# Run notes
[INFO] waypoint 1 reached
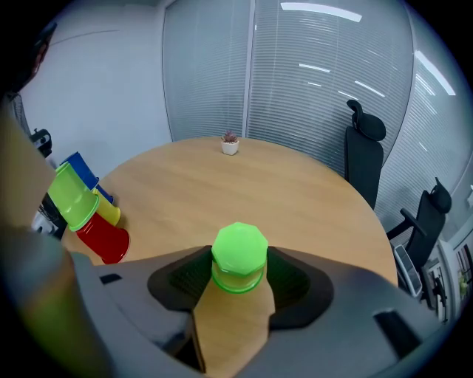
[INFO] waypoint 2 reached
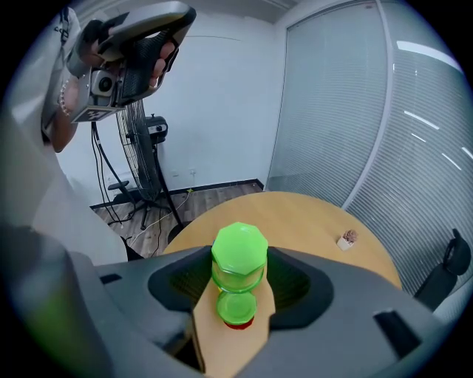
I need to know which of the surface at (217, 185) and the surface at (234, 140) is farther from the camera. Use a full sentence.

Out of the surface at (217, 185) and the surface at (234, 140), the one further from the camera is the surface at (217, 185).

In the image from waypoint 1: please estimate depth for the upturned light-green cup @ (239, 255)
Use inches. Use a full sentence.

In camera coordinates, the upturned light-green cup @ (239, 255) has a depth of 3.3 inches.

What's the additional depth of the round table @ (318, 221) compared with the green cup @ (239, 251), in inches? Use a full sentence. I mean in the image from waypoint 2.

Compared with the green cup @ (239, 251), the round table @ (318, 221) is farther from the lens by 13.4 inches.

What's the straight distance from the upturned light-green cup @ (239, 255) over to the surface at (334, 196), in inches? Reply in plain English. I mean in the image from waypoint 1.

Straight-line distance, the upturned light-green cup @ (239, 255) to the surface at (334, 196): 13.8 inches.

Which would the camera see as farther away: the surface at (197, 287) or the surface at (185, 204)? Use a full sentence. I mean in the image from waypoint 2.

Between the surface at (197, 287) and the surface at (185, 204), the more distant from the lens is the surface at (185, 204).

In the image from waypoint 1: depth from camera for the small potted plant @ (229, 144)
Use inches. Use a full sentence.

In camera coordinates, the small potted plant @ (229, 144) has a depth of 15.2 inches.

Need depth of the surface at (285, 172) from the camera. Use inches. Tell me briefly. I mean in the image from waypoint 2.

The depth at the surface at (285, 172) is 52.2 inches.

